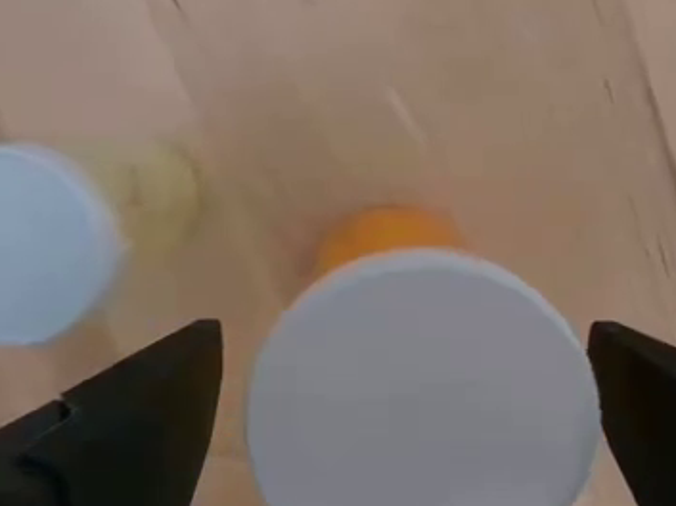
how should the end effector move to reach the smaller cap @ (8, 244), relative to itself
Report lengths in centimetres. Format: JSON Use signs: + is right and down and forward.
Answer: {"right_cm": -5.5, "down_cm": -2.7, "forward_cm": -2.2}
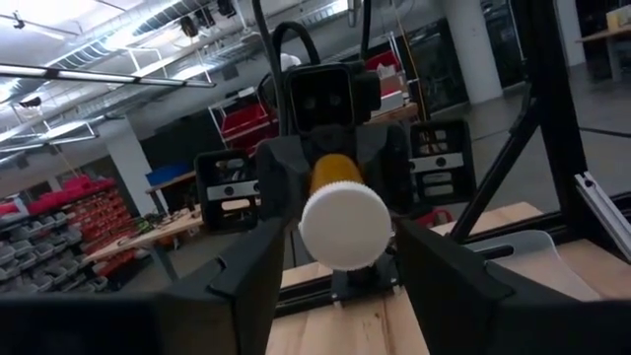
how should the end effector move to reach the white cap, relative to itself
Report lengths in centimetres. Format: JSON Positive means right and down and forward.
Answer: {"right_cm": -0.3, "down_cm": -1.2, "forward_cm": -1.6}
